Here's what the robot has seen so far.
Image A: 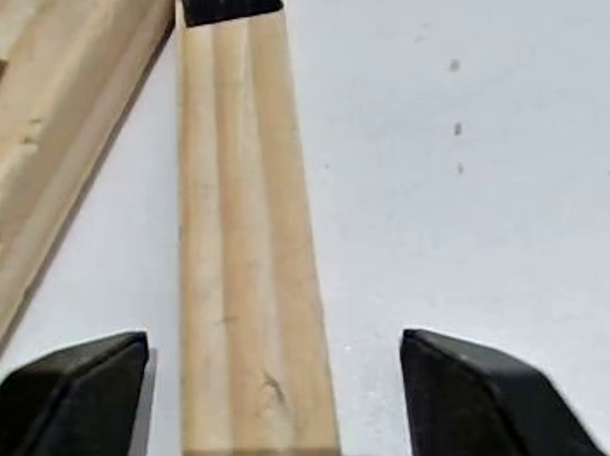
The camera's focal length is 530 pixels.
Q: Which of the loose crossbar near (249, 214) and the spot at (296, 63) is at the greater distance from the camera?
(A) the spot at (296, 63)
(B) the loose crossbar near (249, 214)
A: (A)
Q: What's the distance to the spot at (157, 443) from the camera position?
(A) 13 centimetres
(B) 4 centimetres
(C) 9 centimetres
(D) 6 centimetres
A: (C)
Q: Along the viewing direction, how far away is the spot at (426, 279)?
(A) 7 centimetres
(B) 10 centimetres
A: (B)
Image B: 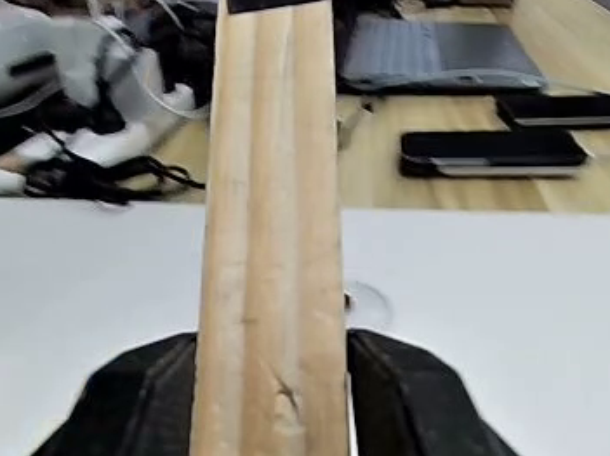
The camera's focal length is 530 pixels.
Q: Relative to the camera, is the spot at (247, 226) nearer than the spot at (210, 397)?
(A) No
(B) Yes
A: (A)
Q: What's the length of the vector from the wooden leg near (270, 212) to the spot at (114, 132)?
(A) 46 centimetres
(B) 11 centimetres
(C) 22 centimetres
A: (A)
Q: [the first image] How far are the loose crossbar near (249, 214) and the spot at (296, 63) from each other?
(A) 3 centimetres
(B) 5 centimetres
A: (B)
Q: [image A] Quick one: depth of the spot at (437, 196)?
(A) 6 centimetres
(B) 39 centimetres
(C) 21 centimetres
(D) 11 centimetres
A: (D)
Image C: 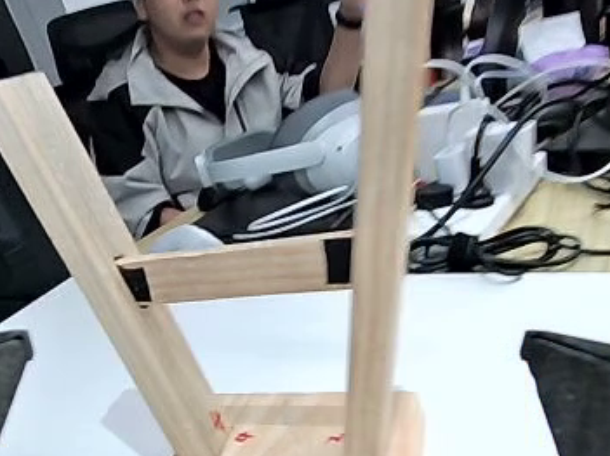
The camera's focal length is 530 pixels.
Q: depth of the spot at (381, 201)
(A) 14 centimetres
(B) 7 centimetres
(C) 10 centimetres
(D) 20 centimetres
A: (D)
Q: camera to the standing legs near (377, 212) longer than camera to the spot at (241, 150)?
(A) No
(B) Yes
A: (A)
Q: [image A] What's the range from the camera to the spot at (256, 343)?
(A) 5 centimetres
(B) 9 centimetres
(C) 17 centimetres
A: (B)
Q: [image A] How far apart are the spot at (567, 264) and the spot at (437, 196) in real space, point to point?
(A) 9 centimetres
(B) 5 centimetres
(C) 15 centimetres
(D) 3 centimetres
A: (D)
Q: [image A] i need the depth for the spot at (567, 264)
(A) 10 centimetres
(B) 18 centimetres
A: (A)
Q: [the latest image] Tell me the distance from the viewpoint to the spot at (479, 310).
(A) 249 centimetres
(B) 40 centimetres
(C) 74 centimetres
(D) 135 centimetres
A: (B)
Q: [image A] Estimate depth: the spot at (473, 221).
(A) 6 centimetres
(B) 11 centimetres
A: (B)
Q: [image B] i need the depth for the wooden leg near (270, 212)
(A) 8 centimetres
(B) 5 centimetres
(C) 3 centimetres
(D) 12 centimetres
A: (D)
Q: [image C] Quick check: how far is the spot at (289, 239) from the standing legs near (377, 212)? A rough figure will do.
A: 5 centimetres
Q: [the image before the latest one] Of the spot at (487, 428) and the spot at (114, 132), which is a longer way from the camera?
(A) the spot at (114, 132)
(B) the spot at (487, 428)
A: (A)
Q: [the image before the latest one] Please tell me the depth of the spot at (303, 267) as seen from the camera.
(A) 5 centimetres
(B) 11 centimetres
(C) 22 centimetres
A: (B)
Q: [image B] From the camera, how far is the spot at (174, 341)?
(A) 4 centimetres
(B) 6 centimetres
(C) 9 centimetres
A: (C)
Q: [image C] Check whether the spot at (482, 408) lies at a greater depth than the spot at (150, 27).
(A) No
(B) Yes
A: (A)
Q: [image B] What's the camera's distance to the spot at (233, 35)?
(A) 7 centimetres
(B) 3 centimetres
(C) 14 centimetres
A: (C)
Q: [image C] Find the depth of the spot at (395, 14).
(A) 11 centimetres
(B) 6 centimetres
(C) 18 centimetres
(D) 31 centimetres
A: (C)
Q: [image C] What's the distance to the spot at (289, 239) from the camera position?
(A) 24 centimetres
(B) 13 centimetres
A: (A)
